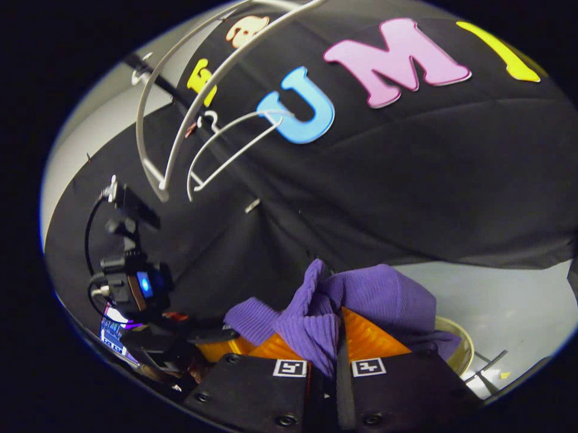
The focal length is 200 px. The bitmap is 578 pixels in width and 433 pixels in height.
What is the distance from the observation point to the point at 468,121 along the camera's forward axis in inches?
11.00

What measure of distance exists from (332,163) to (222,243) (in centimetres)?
83.4

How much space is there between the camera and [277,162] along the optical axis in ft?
2.837

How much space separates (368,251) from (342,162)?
0.582 metres

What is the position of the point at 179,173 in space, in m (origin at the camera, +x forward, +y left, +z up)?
(1.023, 0.693, 0.296)

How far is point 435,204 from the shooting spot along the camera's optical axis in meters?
0.526

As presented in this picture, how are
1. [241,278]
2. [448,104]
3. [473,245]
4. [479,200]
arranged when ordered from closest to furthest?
[448,104] < [479,200] < [473,245] < [241,278]

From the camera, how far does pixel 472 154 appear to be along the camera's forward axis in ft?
1.083

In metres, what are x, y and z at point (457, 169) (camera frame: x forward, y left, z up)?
(0.397, -0.495, 0.173)

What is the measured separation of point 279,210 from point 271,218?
8.7 centimetres

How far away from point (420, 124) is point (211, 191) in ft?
3.534

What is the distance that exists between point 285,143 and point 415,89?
55.5 cm

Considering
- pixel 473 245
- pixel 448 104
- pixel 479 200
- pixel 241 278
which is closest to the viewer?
pixel 448 104

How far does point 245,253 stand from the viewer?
46.34 inches

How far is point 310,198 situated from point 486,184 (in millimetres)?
776

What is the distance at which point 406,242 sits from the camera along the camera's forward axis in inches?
28.18

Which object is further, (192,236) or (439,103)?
(192,236)

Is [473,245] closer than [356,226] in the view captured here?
Yes

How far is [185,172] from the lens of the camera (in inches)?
40.27

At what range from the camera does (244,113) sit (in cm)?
73.9

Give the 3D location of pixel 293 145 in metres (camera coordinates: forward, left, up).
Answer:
(0.740, -0.008, 0.331)

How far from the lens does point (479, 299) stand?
1.271 feet

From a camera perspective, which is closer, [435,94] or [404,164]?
[435,94]
